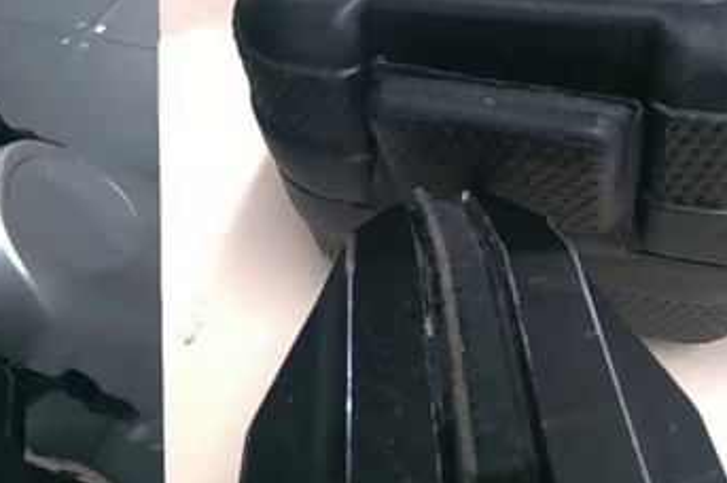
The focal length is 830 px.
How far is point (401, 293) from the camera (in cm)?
6.9
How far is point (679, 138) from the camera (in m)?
0.09
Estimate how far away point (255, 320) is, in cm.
14.2
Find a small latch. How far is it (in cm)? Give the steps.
Position in the image: (505, 142)
Edge pixels: (374, 135), (636, 176)
Size in pixels = √((636 - 374)² + (176 - 135)²) = 265 px
True size ≈ 3.1 cm
Depth = focal length × true size / size in pixels = 830 × 3.1 / 265 = 9.7 cm
